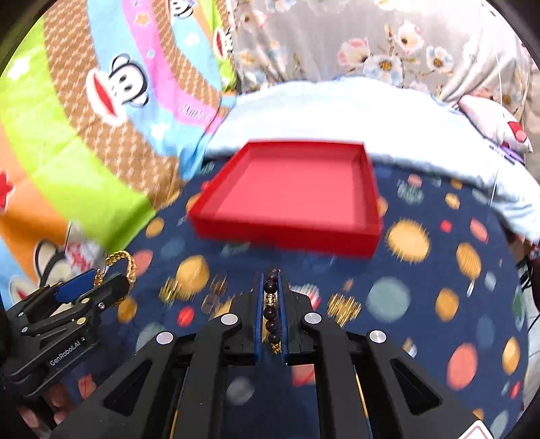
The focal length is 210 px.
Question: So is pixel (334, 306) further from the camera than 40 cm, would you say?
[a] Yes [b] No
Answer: b

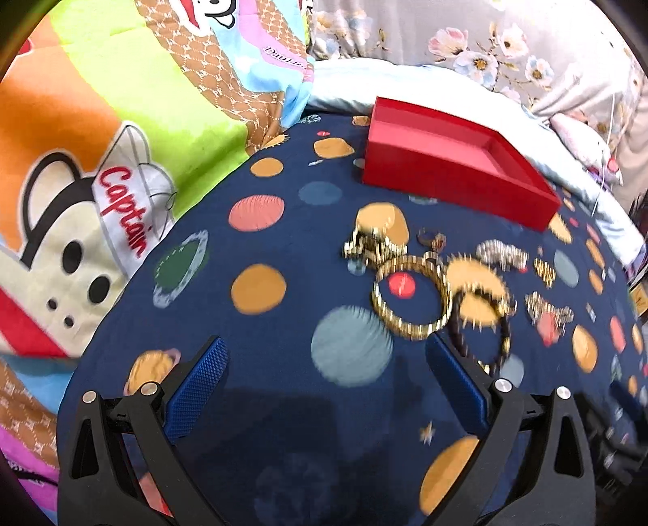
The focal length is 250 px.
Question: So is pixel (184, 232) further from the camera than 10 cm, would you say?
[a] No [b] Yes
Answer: b

